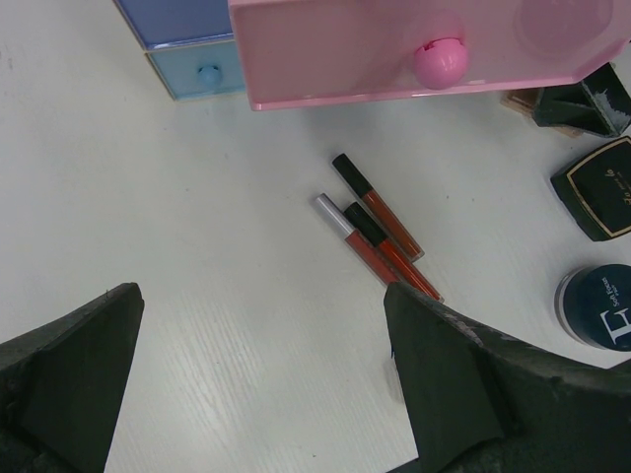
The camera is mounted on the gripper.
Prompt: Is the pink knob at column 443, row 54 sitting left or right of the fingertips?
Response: right

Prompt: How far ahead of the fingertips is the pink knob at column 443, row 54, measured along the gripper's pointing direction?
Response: 61 millimetres forward.

